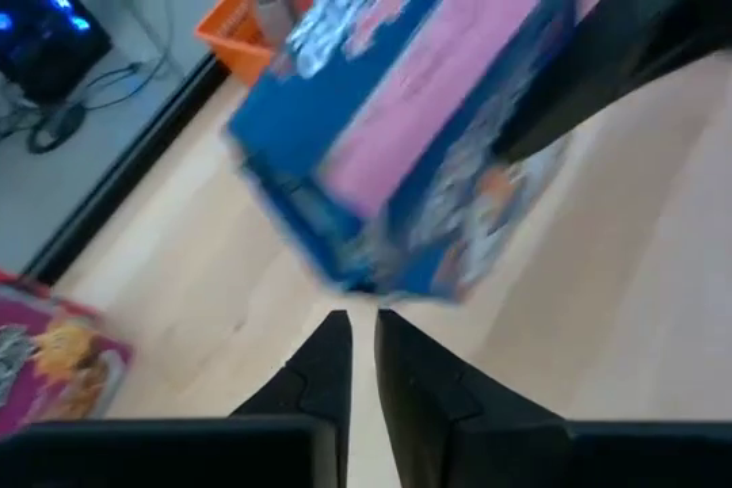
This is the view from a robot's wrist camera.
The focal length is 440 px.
Which of the two, the orange basket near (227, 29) or the Raisin Bran box near (372, 115), is closer to the fingers of the gripper?
A. the orange basket
B. the Raisin Bran box
B
How far should the fingers shift up or down, in the wrist frame, to be in line with the pink Raisin Bran carton near (10, 363)?
A. 0.08 m down
B. 0.08 m up
A
Report the distance the pink Raisin Bran carton near (10, 363) lies ahead of the fingertips along the gripper's heading.
A. 0.14 m
B. 0.09 m
B
left or right of the jaws: the pink Raisin Bran carton near (10, 363)
A. left
B. right
A
